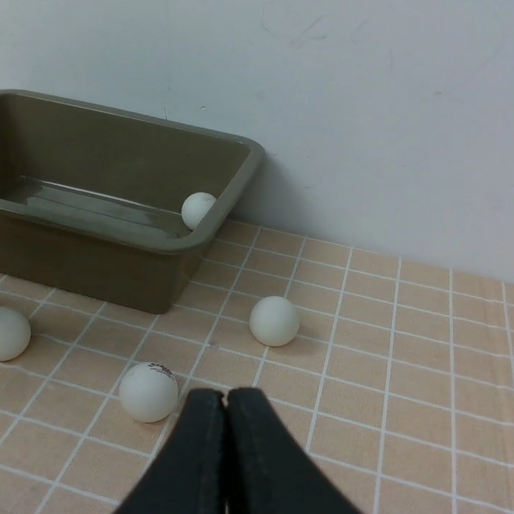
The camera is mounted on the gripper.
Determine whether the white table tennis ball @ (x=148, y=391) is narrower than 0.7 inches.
no

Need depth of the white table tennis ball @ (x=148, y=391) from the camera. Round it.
~17 inches

